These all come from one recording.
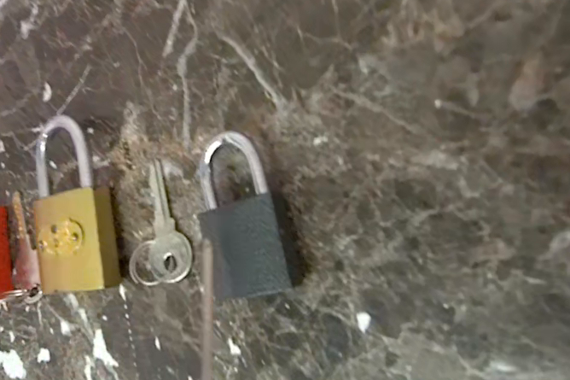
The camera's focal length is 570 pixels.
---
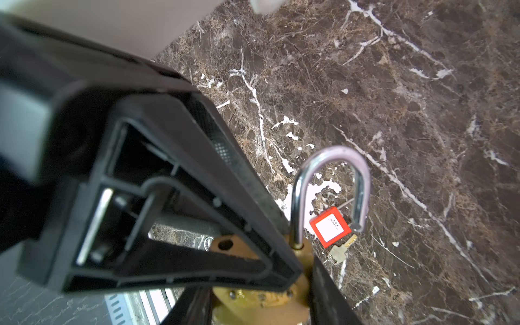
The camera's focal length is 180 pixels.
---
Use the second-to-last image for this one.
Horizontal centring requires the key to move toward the right.
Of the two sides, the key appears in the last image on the right.
